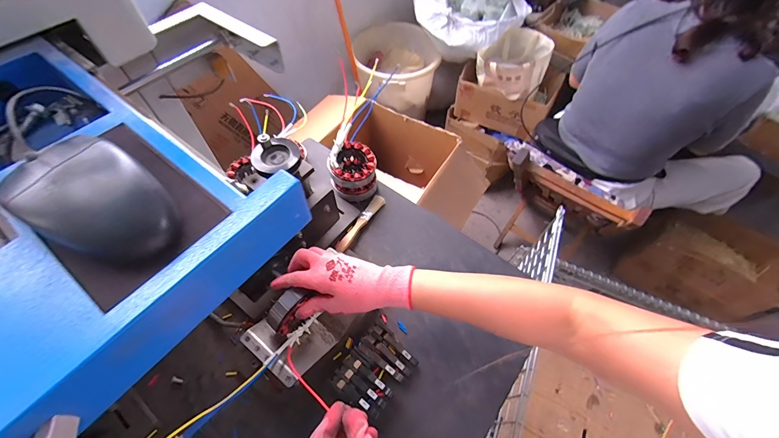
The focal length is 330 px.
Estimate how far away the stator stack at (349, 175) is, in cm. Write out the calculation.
Edges: (352, 141), (352, 202)
True size ≈ 11.6 cm
Apparent size = 202 − 141 = 61 px
Distance from the camera = focal length × true size / apparent size = 330 × 11.6 / 61 = 62.8 cm
